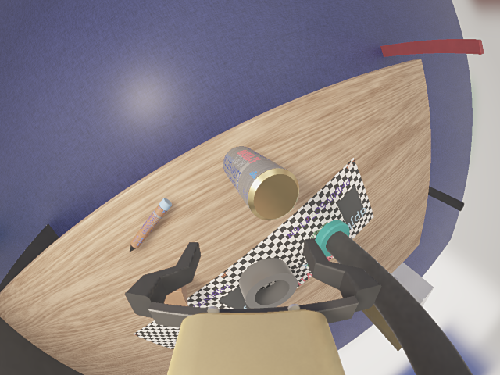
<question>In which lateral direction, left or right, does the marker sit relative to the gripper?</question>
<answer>left</answer>
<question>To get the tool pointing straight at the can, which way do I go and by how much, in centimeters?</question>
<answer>0.9 to the right / 3.4 up</answer>
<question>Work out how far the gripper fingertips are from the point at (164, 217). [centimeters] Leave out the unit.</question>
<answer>21.0</answer>
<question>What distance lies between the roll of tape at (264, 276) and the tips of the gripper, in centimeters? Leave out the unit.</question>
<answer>24.4</answer>
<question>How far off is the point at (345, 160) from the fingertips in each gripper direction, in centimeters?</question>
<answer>19.0 to the right / 2.5 up / 24.6 forward</answer>
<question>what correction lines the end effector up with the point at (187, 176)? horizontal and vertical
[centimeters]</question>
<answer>9.2 to the left / 1.4 up</answer>
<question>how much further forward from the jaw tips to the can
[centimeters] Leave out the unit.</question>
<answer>5.0</answer>
